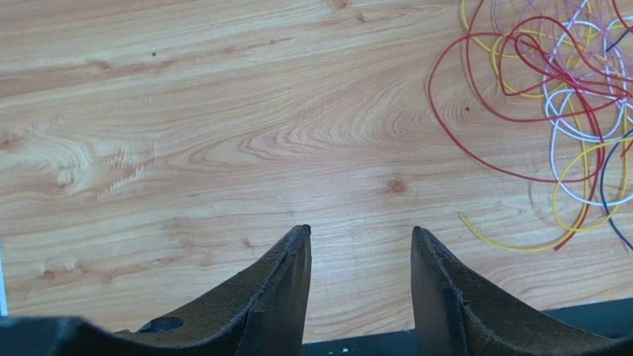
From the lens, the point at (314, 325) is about 0.377 metres away.
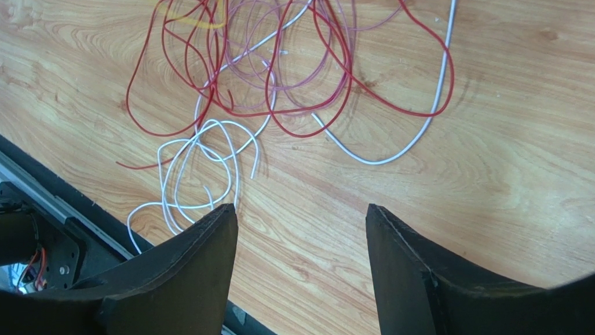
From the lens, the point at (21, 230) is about 0.436 metres away.
